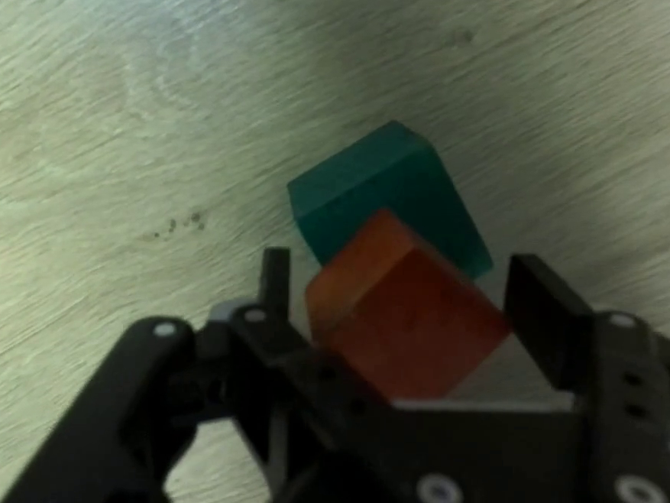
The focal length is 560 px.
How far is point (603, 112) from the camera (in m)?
0.23
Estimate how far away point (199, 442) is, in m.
0.27
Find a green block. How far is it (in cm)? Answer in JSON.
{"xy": [385, 173], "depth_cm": 17.4}
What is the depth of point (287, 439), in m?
0.10
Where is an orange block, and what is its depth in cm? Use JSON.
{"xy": [402, 316], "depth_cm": 15.4}
